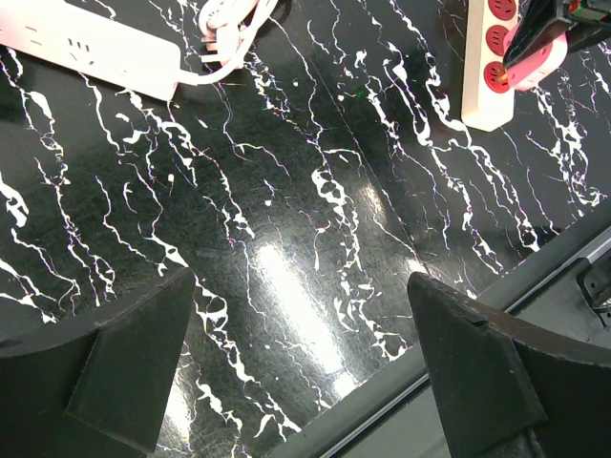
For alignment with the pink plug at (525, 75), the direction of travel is right.
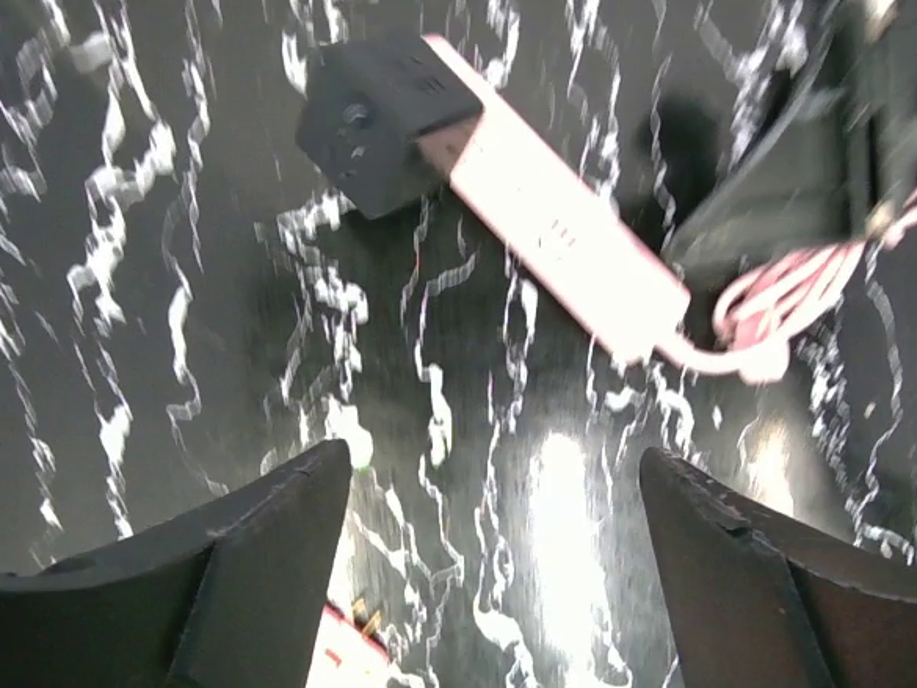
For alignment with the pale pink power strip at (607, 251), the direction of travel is right.
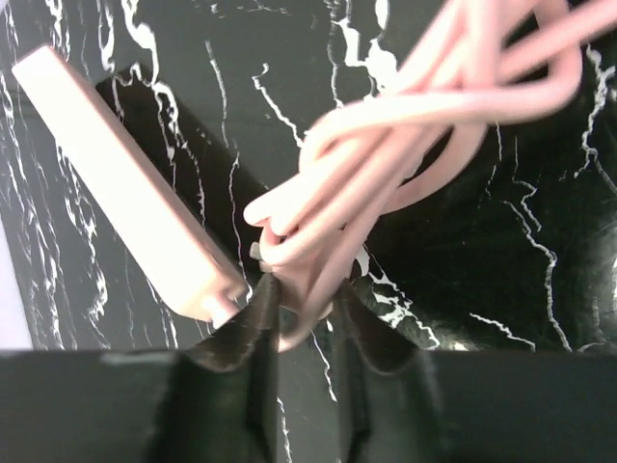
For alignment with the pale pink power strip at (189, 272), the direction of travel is left.
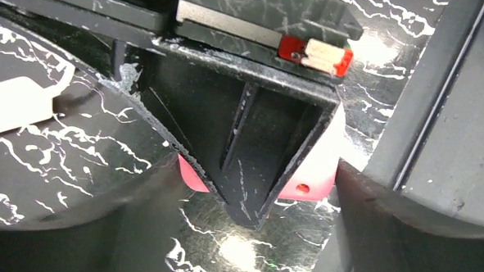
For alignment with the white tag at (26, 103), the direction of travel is left.
